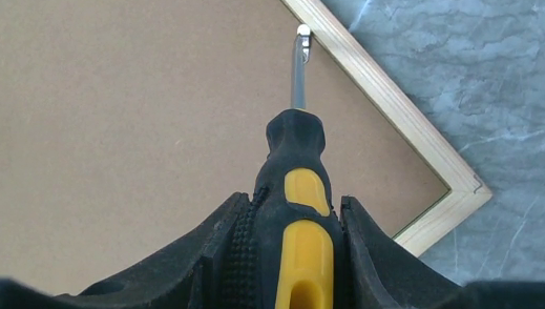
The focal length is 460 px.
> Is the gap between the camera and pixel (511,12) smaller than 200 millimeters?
no
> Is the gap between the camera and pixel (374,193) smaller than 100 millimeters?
no
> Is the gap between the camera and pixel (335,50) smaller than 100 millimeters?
no
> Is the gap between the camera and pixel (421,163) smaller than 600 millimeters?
yes
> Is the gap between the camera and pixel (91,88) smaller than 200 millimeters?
no
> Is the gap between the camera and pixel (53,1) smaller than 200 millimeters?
no
